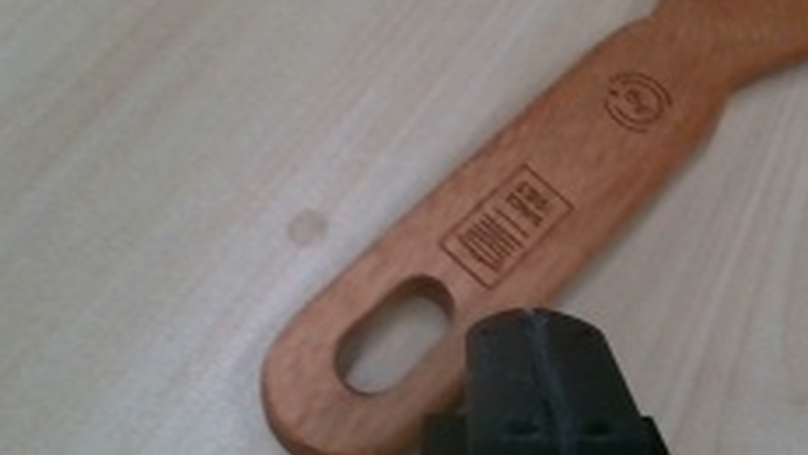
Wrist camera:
Question: How wide is the wooden handle @ (x=494, y=243), for grasping purposes?
Answer: About 2.4 centimetres.

